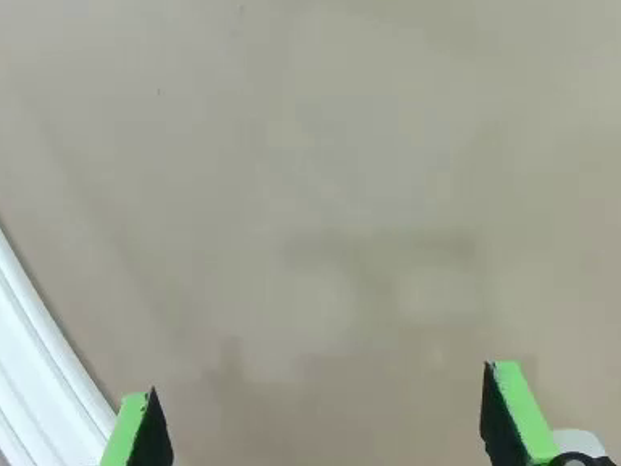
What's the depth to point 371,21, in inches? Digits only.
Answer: 10.1
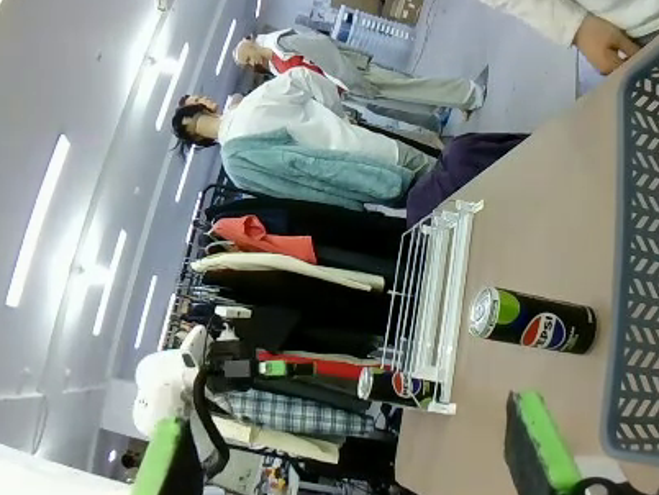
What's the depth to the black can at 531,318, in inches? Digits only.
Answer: 23.3
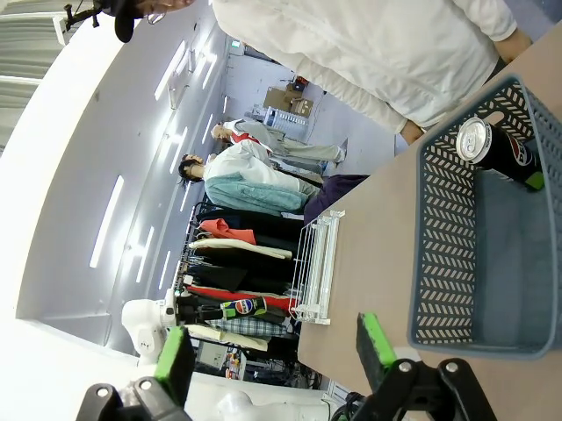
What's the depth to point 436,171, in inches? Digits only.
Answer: 18.1
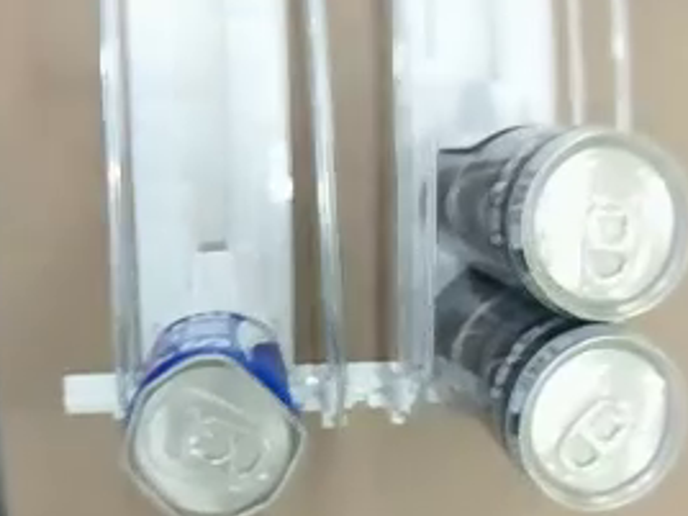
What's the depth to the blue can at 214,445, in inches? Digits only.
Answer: 10.5
